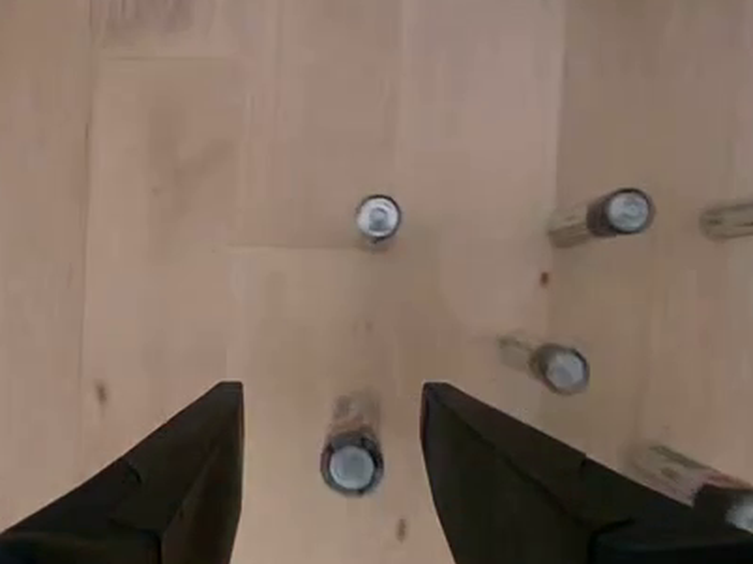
### quick check: the silvery battery at [617, 214] left or right of the tool tip
right

### Can you tell how far the silvery battery at [617, 214] is from the camera in millimeters? Digits only.
132

### To get the silvery battery at [617, 214] straight ahead of the gripper, up or down in its camera view?
up

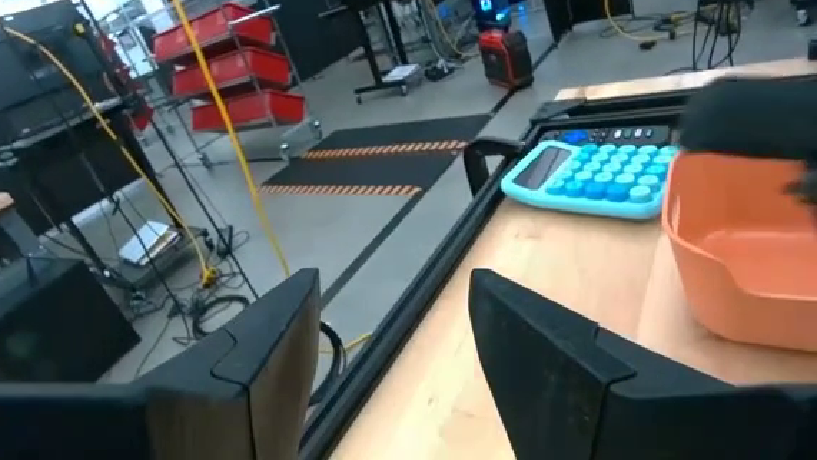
### quick check: the orange bin at [739, 225] left or right of the tool tip
right

### Can you tell how far the orange bin at [739, 225] is from the camera in millimeters? Digits only.
350

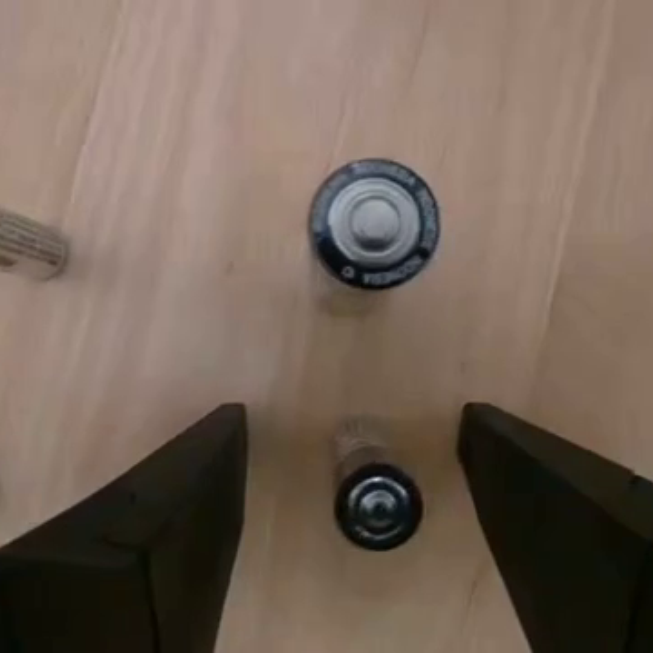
### Can you tell how far the small dark battery at [372, 207] is from the camera in millimeters? Digits only.
62

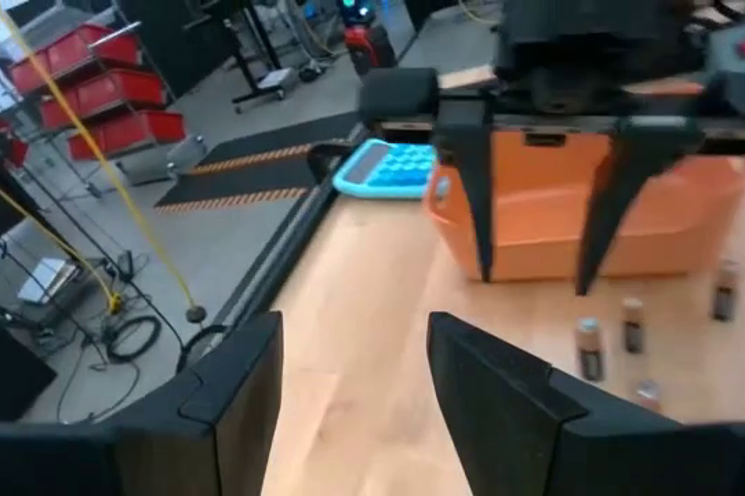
### Can you tell how far the small dark battery at [727, 274] is from the camera in millimeters? Digits only.
261

